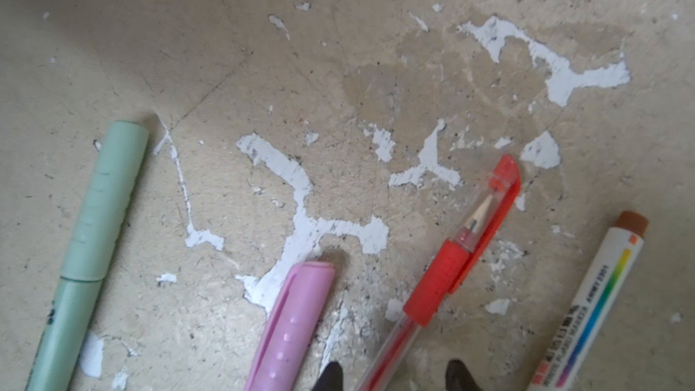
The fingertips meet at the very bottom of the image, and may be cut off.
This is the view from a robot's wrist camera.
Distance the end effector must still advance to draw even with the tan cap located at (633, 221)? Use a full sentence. The axial distance from the jaws to the tan cap located at (633, 221) is 3.4 cm.
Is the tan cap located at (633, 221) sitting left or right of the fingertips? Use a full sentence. Relative to the gripper, the tan cap located at (633, 221) is on the right.
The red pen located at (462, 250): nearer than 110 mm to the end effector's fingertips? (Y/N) Y
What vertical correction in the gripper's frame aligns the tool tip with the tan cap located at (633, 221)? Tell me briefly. It's 3.4 cm up in the gripper's frame.
